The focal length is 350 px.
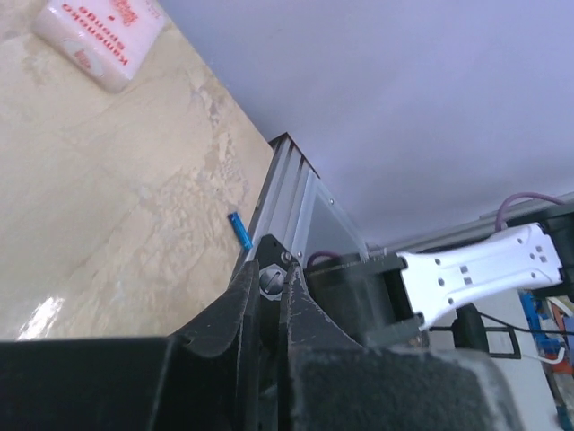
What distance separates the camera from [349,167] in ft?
1.840

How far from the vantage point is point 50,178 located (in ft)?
0.772

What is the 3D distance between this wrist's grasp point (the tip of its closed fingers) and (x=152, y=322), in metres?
0.162

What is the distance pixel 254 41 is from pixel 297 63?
0.060 m

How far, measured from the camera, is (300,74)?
46.5cm

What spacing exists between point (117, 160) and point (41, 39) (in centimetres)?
10.1

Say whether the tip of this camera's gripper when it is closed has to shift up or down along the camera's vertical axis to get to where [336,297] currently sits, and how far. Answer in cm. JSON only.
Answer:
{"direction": "down", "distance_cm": 3.5}

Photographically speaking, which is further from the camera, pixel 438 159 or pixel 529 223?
pixel 438 159

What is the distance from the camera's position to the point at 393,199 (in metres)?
0.591

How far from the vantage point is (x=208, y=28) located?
43.1 cm

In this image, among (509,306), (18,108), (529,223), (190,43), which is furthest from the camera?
(509,306)

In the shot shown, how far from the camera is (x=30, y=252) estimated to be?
0.695 ft

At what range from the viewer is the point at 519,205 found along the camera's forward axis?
1.706 feet

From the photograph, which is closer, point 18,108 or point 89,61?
point 18,108

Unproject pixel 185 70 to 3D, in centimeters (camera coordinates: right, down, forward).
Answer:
(-12.2, -16.7, 39.3)

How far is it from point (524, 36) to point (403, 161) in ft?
0.681

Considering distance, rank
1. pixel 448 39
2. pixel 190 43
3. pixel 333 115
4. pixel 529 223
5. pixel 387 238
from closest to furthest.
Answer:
1. pixel 529 223
2. pixel 448 39
3. pixel 190 43
4. pixel 333 115
5. pixel 387 238

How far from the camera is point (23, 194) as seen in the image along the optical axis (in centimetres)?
21.8

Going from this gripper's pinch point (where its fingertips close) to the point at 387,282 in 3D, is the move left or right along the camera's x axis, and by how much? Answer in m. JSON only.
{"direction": "right", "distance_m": 0.084}

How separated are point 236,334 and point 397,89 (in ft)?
1.476

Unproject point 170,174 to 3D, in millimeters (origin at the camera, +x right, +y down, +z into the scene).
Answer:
(-114, -41, 327)

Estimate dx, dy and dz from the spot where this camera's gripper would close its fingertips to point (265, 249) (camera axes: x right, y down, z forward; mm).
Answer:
(-22, 10, 249)

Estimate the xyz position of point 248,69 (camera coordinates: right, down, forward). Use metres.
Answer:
(-0.059, -0.199, 0.467)

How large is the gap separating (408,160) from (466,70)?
0.146m

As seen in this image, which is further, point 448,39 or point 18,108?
point 448,39

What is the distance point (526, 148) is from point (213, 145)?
16.52 inches

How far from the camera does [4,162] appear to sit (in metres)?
0.215
